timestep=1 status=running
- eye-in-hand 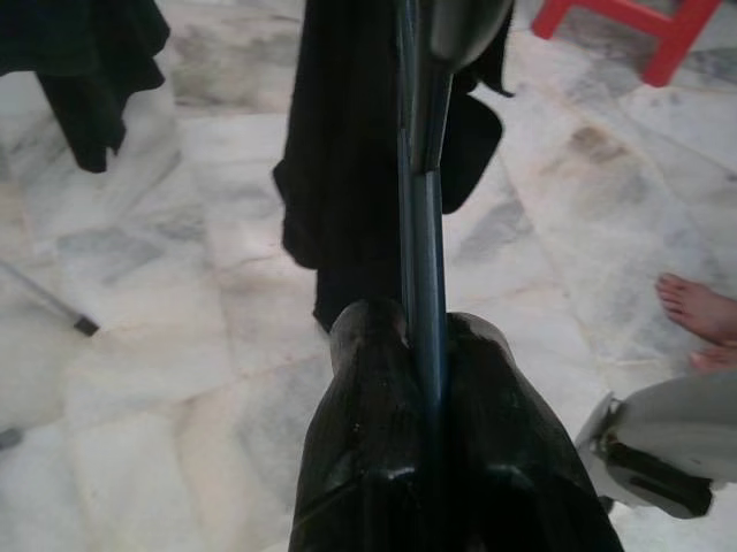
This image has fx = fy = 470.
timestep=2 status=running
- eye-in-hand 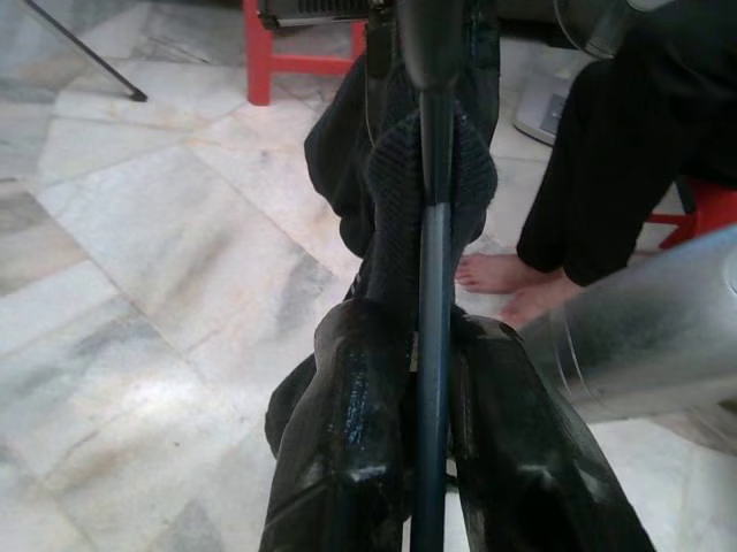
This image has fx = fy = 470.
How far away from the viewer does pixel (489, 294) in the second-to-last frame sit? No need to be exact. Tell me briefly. Pixel (489, 294) in the second-to-last frame sits about 83 cm away.
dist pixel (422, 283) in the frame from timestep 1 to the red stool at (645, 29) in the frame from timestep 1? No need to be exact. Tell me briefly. Approximately 122 cm.
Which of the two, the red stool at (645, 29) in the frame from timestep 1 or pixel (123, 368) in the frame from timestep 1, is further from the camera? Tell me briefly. The red stool at (645, 29) in the frame from timestep 1 is farther.
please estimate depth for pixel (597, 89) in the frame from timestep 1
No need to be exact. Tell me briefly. The camera is 105 cm from pixel (597, 89) in the frame from timestep 1.
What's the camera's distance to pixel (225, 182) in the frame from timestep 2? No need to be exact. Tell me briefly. Somewhere near 104 cm.
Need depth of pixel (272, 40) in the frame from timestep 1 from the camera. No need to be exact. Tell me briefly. Estimated at 103 cm.
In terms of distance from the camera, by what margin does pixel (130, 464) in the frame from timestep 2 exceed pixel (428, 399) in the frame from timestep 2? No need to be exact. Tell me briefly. 66 cm.
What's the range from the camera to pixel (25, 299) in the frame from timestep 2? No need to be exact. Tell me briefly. 85 cm or so.
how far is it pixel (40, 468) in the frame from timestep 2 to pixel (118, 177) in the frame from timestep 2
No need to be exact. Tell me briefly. Straight line: 59 cm.
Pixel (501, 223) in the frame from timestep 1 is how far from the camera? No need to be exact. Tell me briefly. About 89 cm.
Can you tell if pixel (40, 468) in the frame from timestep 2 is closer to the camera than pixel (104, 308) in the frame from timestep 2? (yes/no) yes
